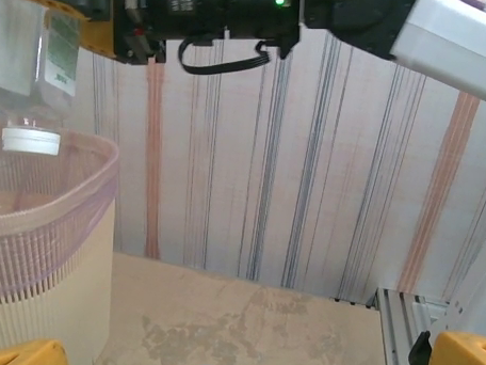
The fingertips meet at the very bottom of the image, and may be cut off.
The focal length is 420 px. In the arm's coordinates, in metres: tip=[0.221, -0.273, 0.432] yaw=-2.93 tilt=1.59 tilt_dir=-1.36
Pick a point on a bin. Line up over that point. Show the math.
Bin: at (10, 229)
Spot straight below the gripper: below the picture
Gap right in the picture ≈ -0.193 m
Gap up in the picture ≈ 0.242 m
Picture right, in the arm's axes = (cos(yaw), sin(yaw)) = (cos(-2.93), sin(-2.93)) = (-0.978, -0.210)
Picture up, in the arm's axes = (-sin(yaw), cos(yaw)) = (0.210, -0.978)
Move = gap right × picture right + gap up × picture up = -0.193 × (-0.978, -0.210) + 0.242 × (0.210, -0.978) = (0.240, -0.196) m
New position = tip + move = (0.221, -0.273) + (0.240, -0.196) = (0.461, -0.469) m
Distance to move = √(0.240² + (-0.196)²) = 0.310 m
Lined up before moving (within 0.02 m)? 0.310 ≥ 0.02, so no
